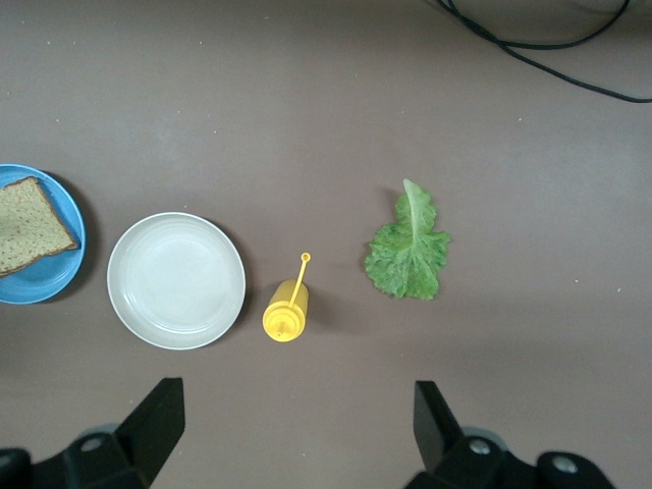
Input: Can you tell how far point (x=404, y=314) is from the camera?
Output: 58.5 cm.
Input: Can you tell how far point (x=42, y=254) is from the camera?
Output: 55.2 cm.
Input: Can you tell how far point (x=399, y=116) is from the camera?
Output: 55.5 cm.
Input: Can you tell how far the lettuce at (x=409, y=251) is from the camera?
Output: 55.4 cm.
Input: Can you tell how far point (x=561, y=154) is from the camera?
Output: 55.8 cm.
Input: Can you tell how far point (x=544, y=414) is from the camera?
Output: 59.8 cm.
